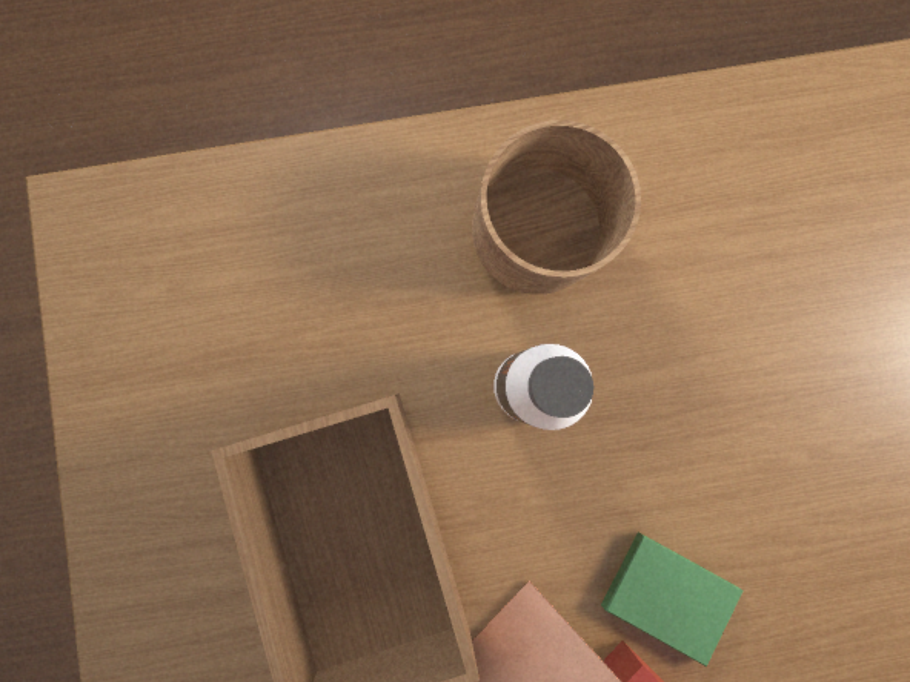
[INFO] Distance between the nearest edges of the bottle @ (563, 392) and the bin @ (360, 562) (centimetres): 5.7cm
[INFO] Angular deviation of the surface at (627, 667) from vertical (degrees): 1°
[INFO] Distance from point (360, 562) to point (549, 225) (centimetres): 24.1cm
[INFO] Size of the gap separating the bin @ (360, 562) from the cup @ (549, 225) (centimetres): 9.4cm
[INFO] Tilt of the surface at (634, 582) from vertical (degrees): 90°
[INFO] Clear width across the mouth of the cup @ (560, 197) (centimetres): 8.0cm
